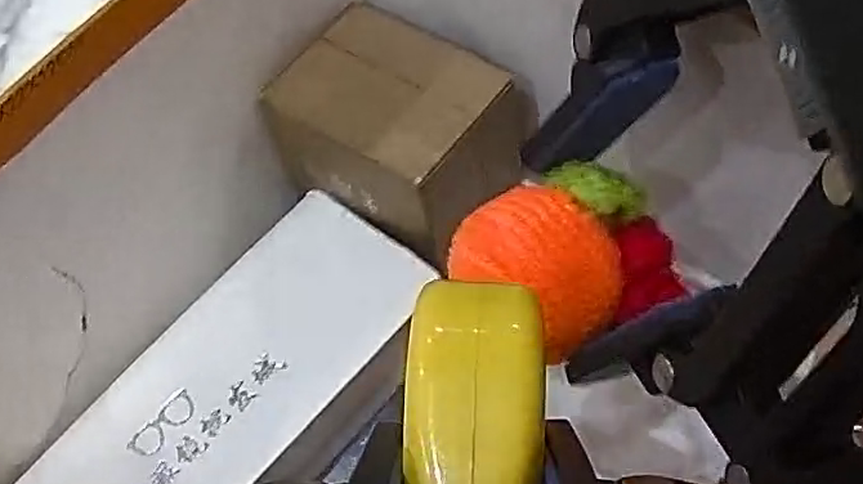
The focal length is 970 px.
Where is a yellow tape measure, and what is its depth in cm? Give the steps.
Location: (475, 385)
Edges: (402, 446), (542, 446)
Size in the image = 542 − 402 = 140 px
Physical size ≈ 1.8 cm
Depth = focal length × physical size ÷ size in the image = 970 × 1.8 ÷ 140 = 12.5 cm
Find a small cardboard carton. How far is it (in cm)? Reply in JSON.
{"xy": [387, 115], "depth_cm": 22.3}
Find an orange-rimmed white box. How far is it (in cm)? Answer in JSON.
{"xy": [14, 128], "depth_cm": 18.9}
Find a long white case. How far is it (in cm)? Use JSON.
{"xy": [247, 372], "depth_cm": 24.1}
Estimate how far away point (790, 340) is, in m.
0.126
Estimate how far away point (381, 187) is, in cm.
23.2
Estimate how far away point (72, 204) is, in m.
0.212
